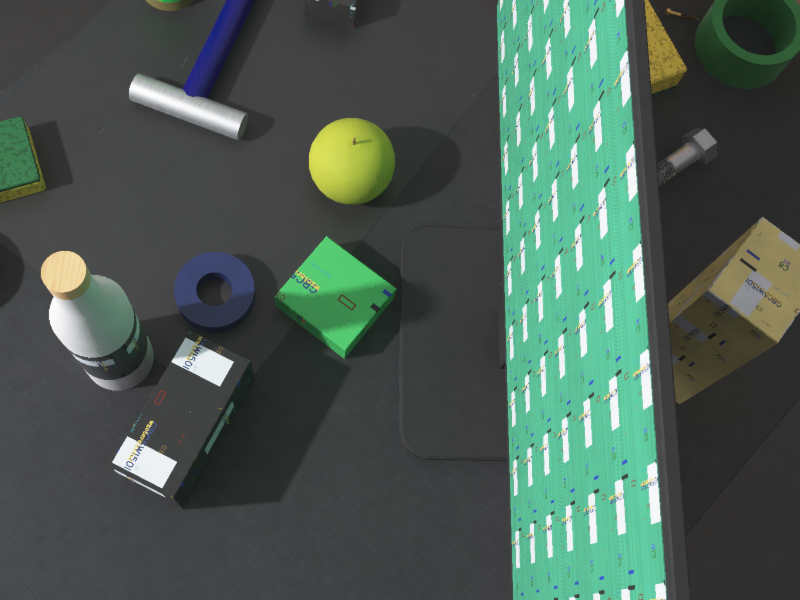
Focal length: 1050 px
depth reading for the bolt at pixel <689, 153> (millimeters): 1021
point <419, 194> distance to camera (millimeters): 1010
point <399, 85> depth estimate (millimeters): 1043
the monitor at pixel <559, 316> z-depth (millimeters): 687
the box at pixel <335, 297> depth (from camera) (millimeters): 939
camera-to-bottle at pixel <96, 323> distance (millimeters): 775
